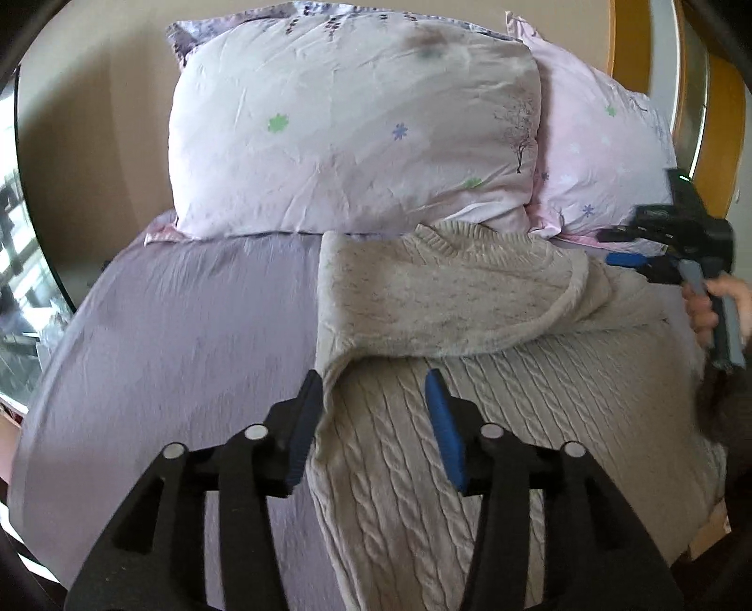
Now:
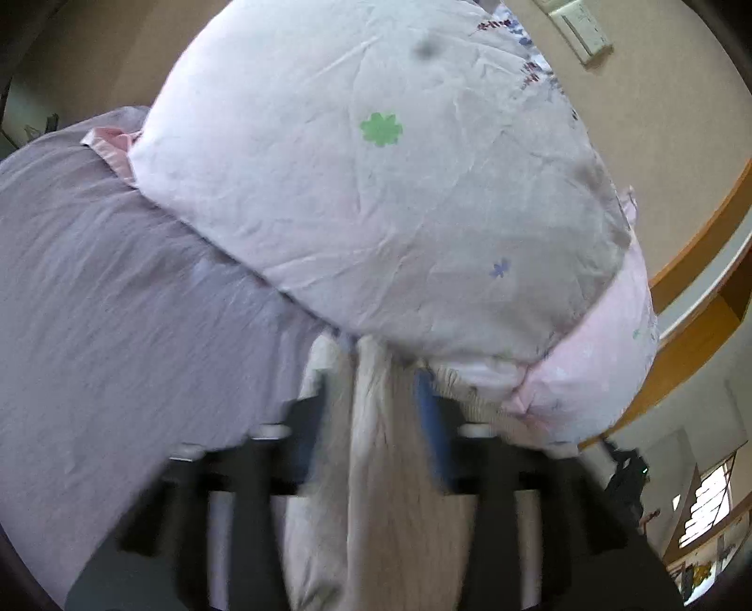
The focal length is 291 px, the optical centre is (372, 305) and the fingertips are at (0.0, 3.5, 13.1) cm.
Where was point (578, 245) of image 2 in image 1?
[451, 79]
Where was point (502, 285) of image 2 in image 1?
[412, 140]
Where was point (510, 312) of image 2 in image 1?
[441, 153]
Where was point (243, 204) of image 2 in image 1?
[247, 200]
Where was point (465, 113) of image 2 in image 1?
[308, 82]
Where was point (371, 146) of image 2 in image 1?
[279, 133]
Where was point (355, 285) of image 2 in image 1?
[325, 197]
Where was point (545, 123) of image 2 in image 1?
[359, 42]
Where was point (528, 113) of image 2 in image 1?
[343, 49]
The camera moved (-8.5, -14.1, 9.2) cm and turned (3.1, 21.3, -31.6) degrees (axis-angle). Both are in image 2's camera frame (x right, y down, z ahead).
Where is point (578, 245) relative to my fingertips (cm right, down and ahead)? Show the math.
In image 1: (451, 79)
Lens distortion: too large to triangulate
Estimated depth ≈ 23.3 cm
Right of the camera ≈ 20.7 cm
Down from the camera ≈ -6.1 cm
Offset = (right, down, depth) − fingertips = (20.7, -6.1, 23.3) − (0.0, 3.5, 13.1) = (20.7, -9.6, 10.2) cm
Between the fingers? no
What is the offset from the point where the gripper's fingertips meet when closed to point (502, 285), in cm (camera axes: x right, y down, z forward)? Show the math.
In image 1: (412, 140)
Lens distortion: too large to triangulate
Estimated depth ≈ 23.9 cm
Right of the camera ≈ 11.5 cm
Down from the camera ≈ -1.8 cm
Offset = (right, down, depth) − fingertips = (11.5, -1.8, 23.9) − (0.0, 3.5, 13.1) = (11.5, -5.3, 10.8) cm
Between the fingers? no
